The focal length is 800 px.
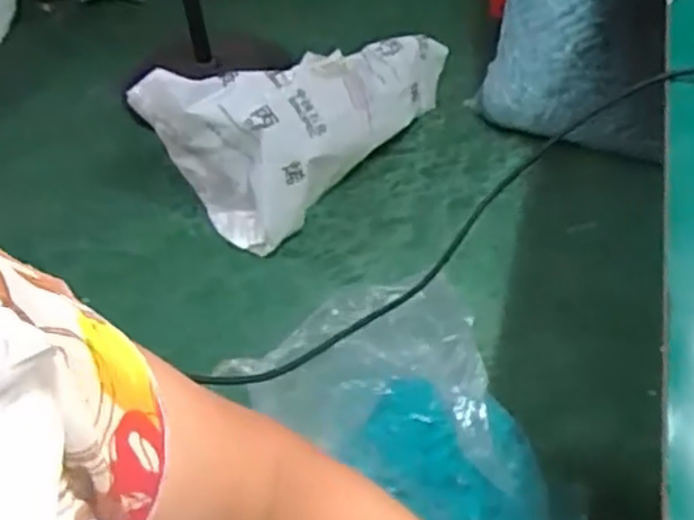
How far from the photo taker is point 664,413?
44.5 cm

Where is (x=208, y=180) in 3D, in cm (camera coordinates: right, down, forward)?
(-27.9, -16.0, 163.4)

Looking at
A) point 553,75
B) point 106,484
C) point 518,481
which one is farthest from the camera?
point 553,75

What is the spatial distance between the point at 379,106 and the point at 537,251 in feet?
1.451

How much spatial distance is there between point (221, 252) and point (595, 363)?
2.602 ft

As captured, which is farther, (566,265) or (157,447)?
(566,265)

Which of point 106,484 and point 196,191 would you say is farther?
point 196,191

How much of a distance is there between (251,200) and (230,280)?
0.593ft

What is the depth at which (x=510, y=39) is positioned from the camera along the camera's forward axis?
1.622 meters

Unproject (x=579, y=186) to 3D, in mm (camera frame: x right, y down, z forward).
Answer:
(474, -151, 1613)

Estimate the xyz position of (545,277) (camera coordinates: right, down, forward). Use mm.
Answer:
(384, 34, 1536)

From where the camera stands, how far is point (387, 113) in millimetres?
1665

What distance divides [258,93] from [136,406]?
1.288 m

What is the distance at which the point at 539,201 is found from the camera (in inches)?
63.91

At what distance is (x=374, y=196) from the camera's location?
5.518 ft

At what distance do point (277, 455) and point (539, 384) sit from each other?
3.598 feet

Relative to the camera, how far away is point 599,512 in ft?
3.944

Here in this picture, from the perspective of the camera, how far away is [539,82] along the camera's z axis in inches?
64.26

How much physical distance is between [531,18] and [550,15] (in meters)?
0.055

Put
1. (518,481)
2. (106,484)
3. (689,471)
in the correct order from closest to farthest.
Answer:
(106,484)
(689,471)
(518,481)

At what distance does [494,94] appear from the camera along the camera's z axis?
1755 millimetres

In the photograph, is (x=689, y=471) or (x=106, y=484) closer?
(x=106, y=484)

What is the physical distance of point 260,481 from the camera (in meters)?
0.350
